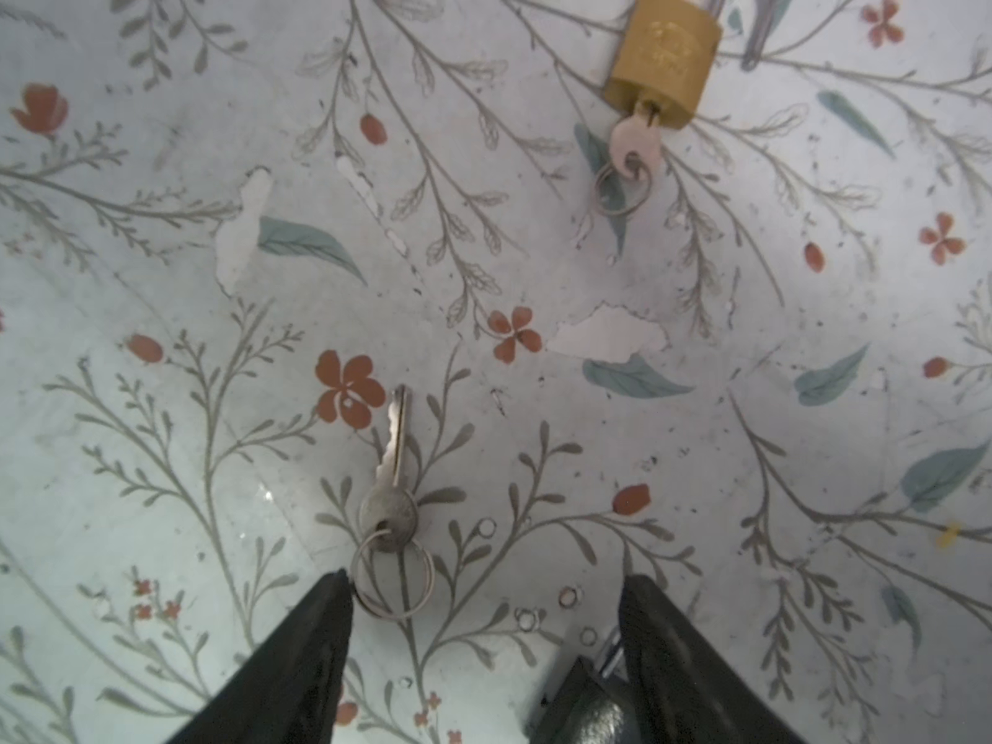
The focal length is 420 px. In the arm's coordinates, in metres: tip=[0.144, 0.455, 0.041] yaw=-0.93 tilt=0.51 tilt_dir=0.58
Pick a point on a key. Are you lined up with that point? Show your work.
Key: pixel (389, 507)
Going straight down, the gripper lands at: (480, 565)
Error right in the picture ≈ -0.024 m
Error up in the picture ≈ 0.016 m
Picture right, in the arm's axes = (cos(yaw), sin(yaw)) = (cos(-0.93), sin(-0.93)) = (0.598, -0.802)
Picture up, in the arm's axes = (-sin(yaw), cos(yaw)) = (0.802, 0.598)
Move = error right × picture right + error up × picture up = -0.024 × (0.598, -0.802) + 0.016 × (0.802, 0.598) = (-0.002, 0.029) m
Target = tip + move = (0.144, 0.455) + (-0.002, 0.029) = (0.142, 0.484) m
Length of the move = √((-0.002)² + 0.029²) = 0.029 m
Lined up (within 0.02 m)? 0.029 ≥ 0.02, so no
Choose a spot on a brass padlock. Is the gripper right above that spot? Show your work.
Brass padlock: pixel (674, 32)
Going straight down, the gripper lands at: (480, 565)
Error right in the picture ≈ 0.050 m
Error up in the picture ≈ 0.130 m
Picture right, in the arm's axes = (cos(yaw), sin(yaw)) = (cos(-0.93), sin(-0.93)) = (0.598, -0.802)
Picture up, in the arm's axes = (-sin(yaw), cos(yaw)) = (0.802, 0.598)
Move = error right × picture right + error up × picture up = 0.050 × (0.598, -0.802) + 0.130 × (0.802, 0.598) = (0.134, 0.038) m
Target = tip + move = (0.144, 0.455) + (0.134, 0.038) = (0.278, 0.493) m
Length of the move = √(0.134² + 0.038²) = 0.139 m
Lined up (within 0.02 m)? 0.139 ≥ 0.02, so no
